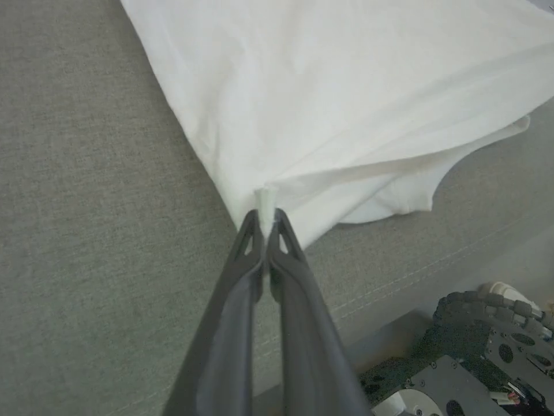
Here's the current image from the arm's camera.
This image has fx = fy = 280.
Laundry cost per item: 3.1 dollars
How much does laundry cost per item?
Laundry costs 3.1 dollars per item.
For the point at column 300, row 78 and the point at column 36, row 207, which is farther from the camera? Use a full sentence.
When the point at column 300, row 78 and the point at column 36, row 207 are compared by camera distance, the farther is the point at column 300, row 78.
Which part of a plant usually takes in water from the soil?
The roots usually take in water from the soil.
Compare the depth of the shirt at column 351, row 86 and the point at column 243, row 265; which is closer to the camera? Use a full sentence.
Looking at the shirt at column 351, row 86 and the point at column 243, row 265, what sits nearer the lens is the point at column 243, row 265.
Looking at this photo, what's the depth of the point at column 114, row 218? Answer in cm. Roughly is fine. Use a full sentence.
The point at column 114, row 218 lies at roughly 14 cm from the camera.
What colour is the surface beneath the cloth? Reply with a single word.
Grey
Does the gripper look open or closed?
Closed or nearly closed
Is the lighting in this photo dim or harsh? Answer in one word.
Dim
